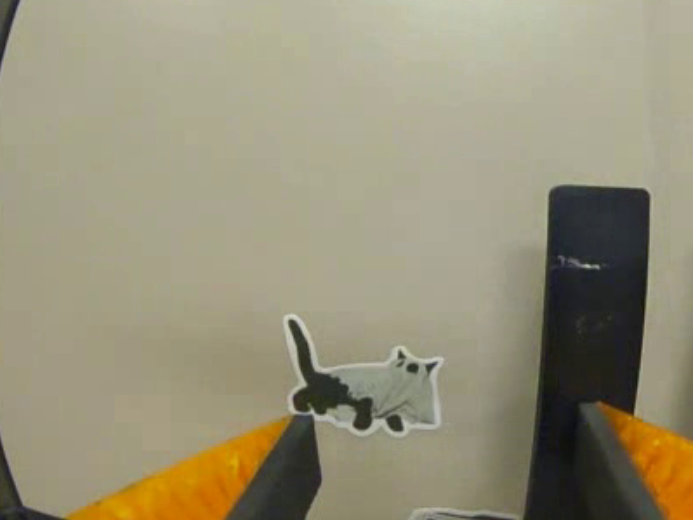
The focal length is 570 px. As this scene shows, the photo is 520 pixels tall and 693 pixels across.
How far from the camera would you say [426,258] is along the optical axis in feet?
0.59

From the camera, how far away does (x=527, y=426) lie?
18.2cm

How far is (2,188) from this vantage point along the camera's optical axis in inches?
7.36

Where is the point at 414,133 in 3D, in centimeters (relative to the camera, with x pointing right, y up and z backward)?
(2.2, 4.8, -18.0)

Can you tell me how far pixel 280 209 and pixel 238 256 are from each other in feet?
0.07

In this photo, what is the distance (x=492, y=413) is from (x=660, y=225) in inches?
3.85

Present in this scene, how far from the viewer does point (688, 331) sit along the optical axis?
0.18 metres

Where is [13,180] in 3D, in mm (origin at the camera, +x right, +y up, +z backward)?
(-131, 28, -187)

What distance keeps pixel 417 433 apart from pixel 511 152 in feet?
0.38

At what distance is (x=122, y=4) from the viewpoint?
183 millimetres

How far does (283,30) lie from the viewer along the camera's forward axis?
0.18 m

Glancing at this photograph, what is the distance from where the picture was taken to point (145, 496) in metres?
0.11

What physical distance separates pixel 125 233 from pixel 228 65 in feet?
0.25

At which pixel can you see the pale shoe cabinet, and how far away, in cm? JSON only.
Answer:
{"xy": [379, 106], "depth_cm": 18.0}

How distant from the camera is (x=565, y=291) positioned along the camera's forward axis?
0.14 meters
